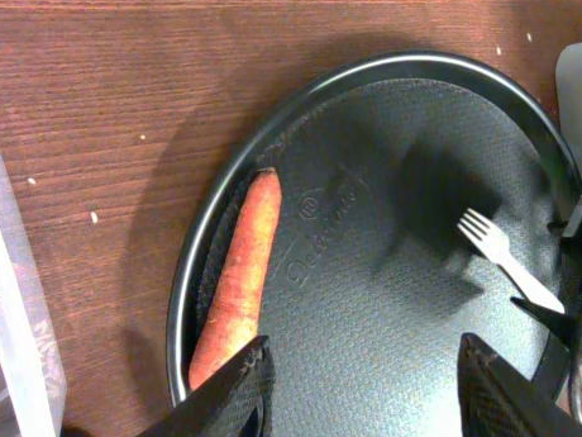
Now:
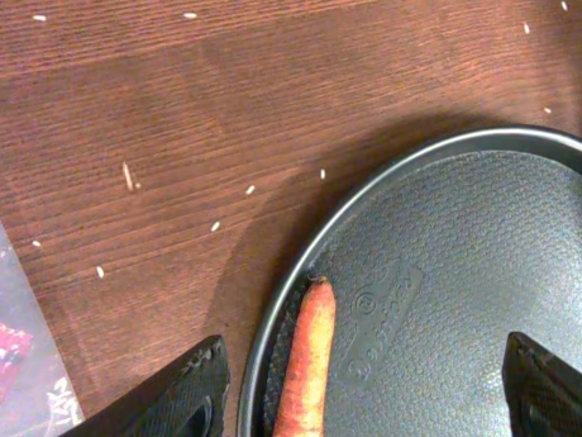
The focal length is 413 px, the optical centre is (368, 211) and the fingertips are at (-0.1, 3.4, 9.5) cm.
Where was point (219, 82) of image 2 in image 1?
[232, 52]
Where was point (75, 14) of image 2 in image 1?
out of view
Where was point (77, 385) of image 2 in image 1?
[57, 330]
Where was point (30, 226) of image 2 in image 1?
[27, 162]
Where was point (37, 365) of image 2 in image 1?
[22, 302]
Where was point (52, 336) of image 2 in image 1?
[38, 276]
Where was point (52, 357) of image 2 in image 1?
[35, 298]
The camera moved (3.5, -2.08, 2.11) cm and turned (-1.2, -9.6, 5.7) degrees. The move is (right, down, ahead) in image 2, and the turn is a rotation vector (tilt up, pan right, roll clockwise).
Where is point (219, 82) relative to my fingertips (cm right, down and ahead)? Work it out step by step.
Match in image 1: (232, 52)
Lens distortion: small
Corrected for the turn = (232, 52) rotated by (1.2, 9.6, -5.7) degrees = (290, 59)
Parallax in x = 290 − 219 = 71 px
Pixels from centre = 290 − 368 = -78 px
Depth = (focal length × move right − pixels from centre × move ahead) / parallax = (413 × 3.5 − (-78) × 2.11) / 71 = (1445.5 − (-164.58)) / 71 = 1610.08 / 71 = 22.7 cm
Right of the camera = (x − centre x) × depth / focal length = (219 − 368) × 22.7 / 413 = -8.2 cm
Down from the camera = (y − centre y) × depth / focal length = (82 − 211) × 22.7 / 413 = -7.1 cm
From the fingertips = (right, down, depth) − fingertips = (-8.2, -7.1, 22.7) − (-0.1, 3.4, 9.5) = (-8.1, -10.5, 13.2) cm
Between the fingers? no
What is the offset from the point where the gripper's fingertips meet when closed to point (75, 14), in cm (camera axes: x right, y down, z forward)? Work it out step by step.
Match in image 1: out of view, so can't triangulate
Estimated depth ≈ 20.3 cm
Right of the camera ≈ -14.7 cm
Down from the camera ≈ -9.8 cm
From the fingertips = (right, down, depth) − fingertips = (-14.7, -9.8, 20.3) − (-0.1, 3.4, 9.5) = (-14.6, -13.2, 10.8) cm
Between the fingers? no
